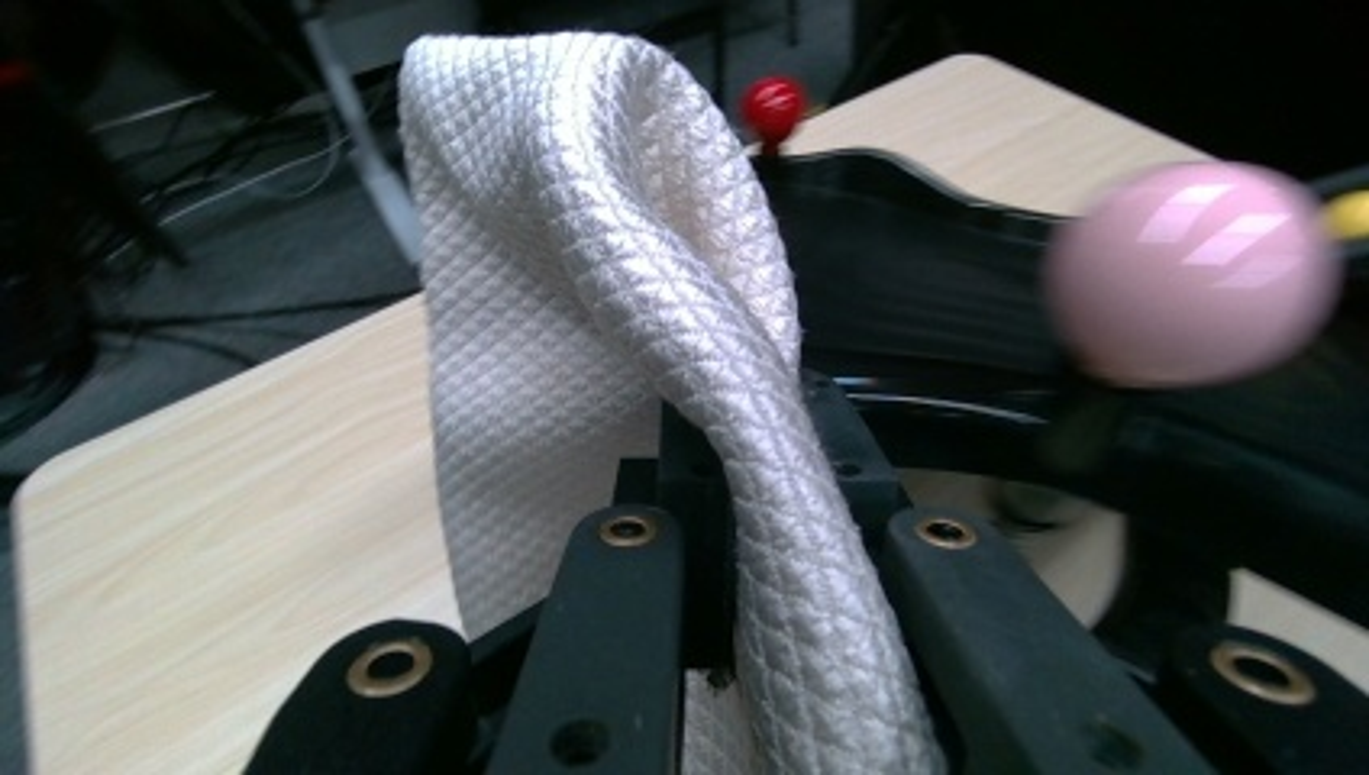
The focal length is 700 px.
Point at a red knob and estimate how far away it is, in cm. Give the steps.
Location: (773, 108)
Endpoints: (752, 137), (793, 78)
Size in the image = sqrt((793 - 752)**2 + (137 - 78)**2) = 72 px
True size ~ 3.3 cm
Distance = focal length * true size / size in the image = 700 * 3.3 / 72 = 32.1 cm
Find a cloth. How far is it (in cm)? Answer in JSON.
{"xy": [598, 256], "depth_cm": 8.3}
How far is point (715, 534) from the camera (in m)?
0.080
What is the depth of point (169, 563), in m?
0.356
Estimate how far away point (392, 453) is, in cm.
39.3
